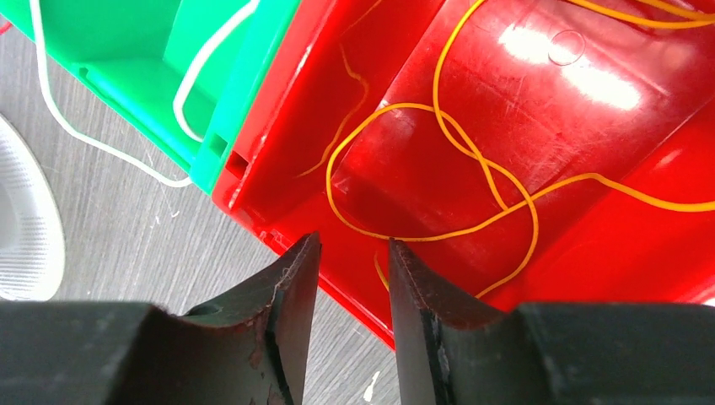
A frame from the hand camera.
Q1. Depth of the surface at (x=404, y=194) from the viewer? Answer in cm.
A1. about 17.3 centimeters

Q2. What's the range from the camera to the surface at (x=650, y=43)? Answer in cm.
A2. about 12.5 centimeters

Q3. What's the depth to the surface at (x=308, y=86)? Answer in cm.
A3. about 10.6 centimeters

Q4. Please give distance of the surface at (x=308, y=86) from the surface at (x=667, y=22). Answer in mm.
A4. about 123 millimeters

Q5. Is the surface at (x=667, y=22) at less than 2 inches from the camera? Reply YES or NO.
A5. NO

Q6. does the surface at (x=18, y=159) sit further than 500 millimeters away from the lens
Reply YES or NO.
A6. NO

